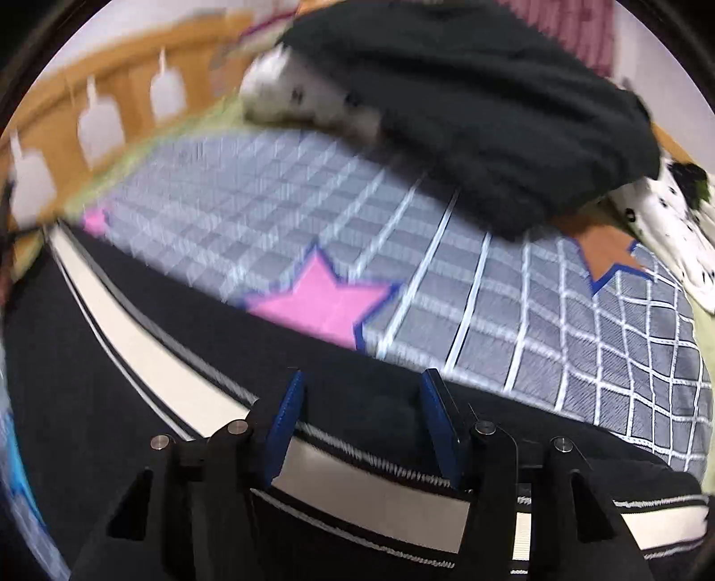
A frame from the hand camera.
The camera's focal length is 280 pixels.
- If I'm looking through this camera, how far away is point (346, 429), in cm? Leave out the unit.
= 12.6
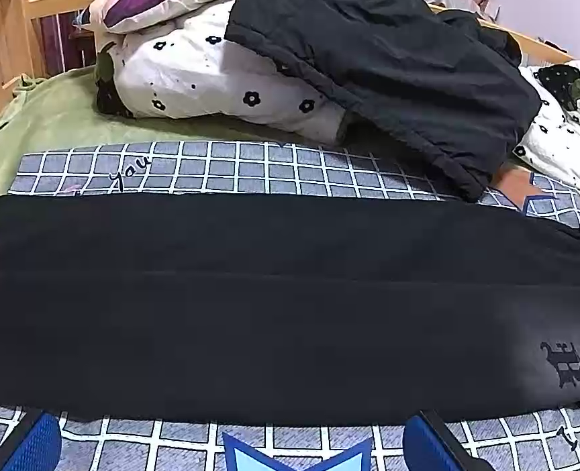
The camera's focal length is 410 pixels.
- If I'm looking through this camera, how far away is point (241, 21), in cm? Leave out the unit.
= 56.6
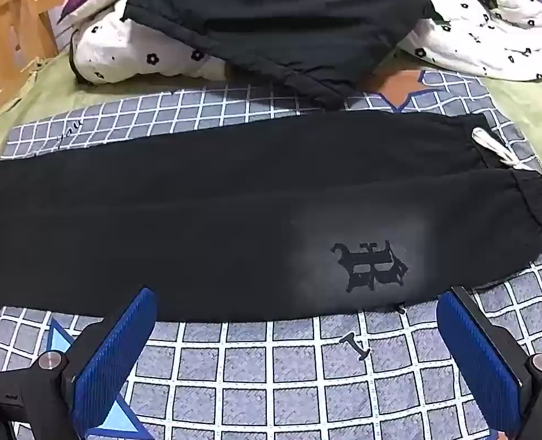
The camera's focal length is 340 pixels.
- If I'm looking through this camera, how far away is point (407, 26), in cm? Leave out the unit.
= 52.0
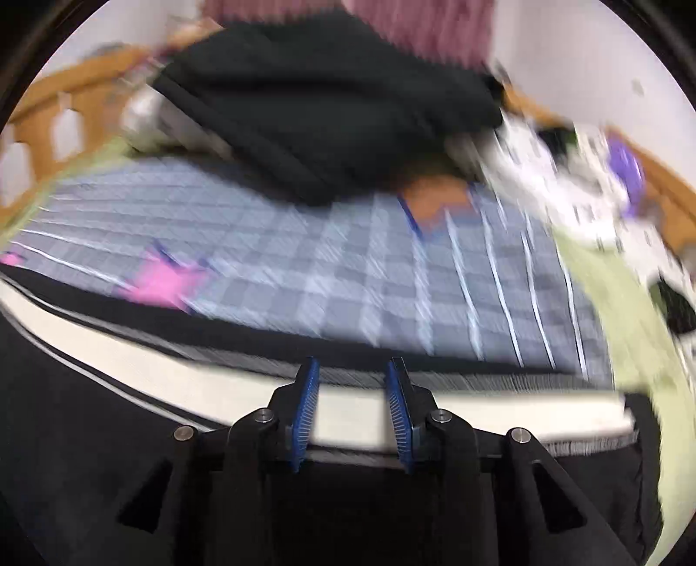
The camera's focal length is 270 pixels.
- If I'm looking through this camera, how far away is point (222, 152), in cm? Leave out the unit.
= 36.2
